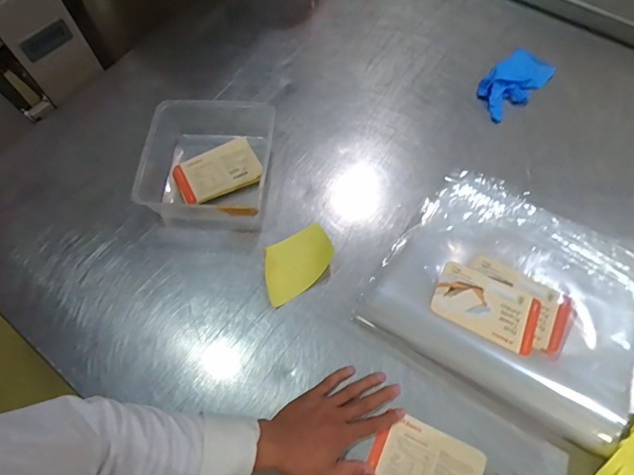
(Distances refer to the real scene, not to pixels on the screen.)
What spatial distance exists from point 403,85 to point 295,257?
0.381m

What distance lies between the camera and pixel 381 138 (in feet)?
2.327

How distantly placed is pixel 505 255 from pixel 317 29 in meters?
0.552

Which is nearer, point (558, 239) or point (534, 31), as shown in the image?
point (558, 239)

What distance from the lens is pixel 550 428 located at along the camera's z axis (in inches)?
20.22

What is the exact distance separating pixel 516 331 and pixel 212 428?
38.2 centimetres

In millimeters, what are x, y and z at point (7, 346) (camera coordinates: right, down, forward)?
(-1156, 407, 1519)

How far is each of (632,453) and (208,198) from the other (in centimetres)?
63.9

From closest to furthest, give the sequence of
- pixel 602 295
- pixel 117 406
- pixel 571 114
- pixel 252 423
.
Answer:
pixel 117 406 < pixel 252 423 < pixel 602 295 < pixel 571 114

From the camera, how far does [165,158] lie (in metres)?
0.707

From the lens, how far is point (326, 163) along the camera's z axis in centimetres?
69.4

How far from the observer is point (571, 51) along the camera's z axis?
31.11 inches

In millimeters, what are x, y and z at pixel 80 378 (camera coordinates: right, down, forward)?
(-319, 191, 553)

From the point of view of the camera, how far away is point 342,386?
54.4cm

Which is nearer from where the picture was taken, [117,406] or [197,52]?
[117,406]

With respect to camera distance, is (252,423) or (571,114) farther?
(571,114)

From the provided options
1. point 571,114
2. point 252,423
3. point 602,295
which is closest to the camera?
point 252,423

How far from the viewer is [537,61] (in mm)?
768

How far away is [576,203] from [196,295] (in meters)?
0.584

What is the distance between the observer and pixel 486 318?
544 mm

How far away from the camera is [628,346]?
54.3cm

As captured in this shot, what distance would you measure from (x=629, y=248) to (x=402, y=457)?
1.415ft

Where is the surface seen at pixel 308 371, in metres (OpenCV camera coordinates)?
(-0.012, 0.179, 0.562)
